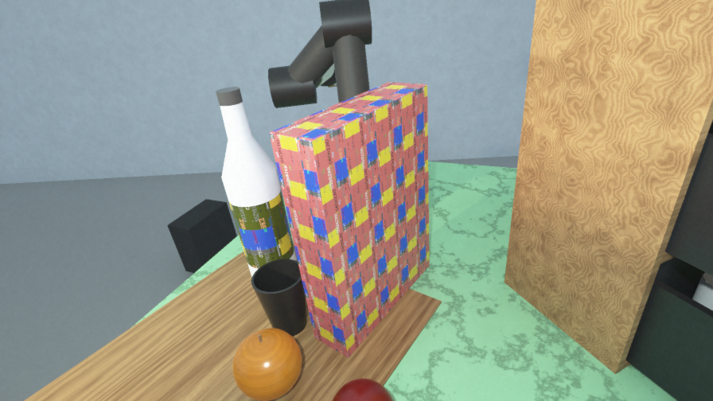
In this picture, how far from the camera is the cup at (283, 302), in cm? 47.1 cm
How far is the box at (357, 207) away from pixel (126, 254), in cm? 247.1 cm
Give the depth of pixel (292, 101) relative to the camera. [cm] 63.6 cm
